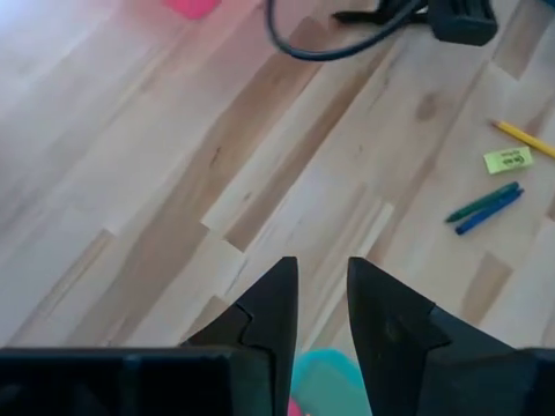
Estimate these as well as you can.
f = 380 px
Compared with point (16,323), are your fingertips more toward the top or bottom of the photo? The fingertips are closer to the top edge than point (16,323).
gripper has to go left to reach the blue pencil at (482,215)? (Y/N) N.
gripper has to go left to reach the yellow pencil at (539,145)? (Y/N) N.
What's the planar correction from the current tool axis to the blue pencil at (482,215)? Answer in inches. Aligning the claw with the blue pencil at (482,215) in the gripper frame takes 6.5 in to the right and 2.7 in down.
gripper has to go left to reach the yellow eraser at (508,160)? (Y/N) N.
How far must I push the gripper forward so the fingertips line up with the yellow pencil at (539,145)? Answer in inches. The remaining forward travel before the fingers are even with the yellow pencil at (539,145) is 11.2 in.
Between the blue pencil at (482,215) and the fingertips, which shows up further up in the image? In the image, the blue pencil at (482,215) appears further up.
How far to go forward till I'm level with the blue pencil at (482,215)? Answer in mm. The fingertips would draw level with the blue pencil at (482,215) after a forward move of 232 mm.
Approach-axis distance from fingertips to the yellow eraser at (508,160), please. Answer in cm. Along the gripper's pointing direction, the yellow eraser at (508,160) lies ahead of the fingertips by 26.9 cm.
